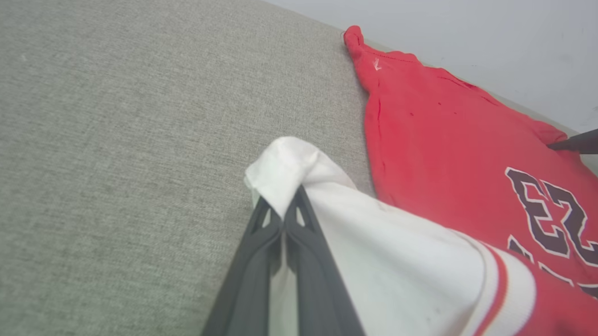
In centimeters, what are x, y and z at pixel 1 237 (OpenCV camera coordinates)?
(-12.0, 2.8, 10.3)

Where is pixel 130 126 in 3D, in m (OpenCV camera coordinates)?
(-0.093, -0.023, 0.151)

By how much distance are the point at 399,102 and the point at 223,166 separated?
0.562 feet

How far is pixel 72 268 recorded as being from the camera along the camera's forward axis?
0.350ft

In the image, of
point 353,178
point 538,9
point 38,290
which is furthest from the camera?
point 538,9

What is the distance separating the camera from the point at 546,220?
22.7 cm

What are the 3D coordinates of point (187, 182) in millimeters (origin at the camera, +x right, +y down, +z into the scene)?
(-58, 7, 142)

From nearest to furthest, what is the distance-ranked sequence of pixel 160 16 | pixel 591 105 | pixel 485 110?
pixel 160 16 < pixel 485 110 < pixel 591 105

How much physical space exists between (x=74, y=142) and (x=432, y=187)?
0.218m

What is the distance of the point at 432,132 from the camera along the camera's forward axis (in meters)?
0.243

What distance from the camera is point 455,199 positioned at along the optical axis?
0.655 ft

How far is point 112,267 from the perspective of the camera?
0.112 meters

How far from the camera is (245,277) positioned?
64mm

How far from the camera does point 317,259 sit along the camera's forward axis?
71 mm

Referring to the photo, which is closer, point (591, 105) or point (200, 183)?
point (200, 183)

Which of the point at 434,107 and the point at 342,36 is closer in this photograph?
the point at 434,107

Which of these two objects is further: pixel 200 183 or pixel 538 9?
pixel 538 9

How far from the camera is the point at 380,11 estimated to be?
1.670 feet

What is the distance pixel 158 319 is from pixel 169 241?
0.032 metres

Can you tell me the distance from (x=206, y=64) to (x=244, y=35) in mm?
69

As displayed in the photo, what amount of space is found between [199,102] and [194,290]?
0.114 meters

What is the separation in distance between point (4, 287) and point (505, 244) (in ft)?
0.887

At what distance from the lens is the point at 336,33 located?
0.334m
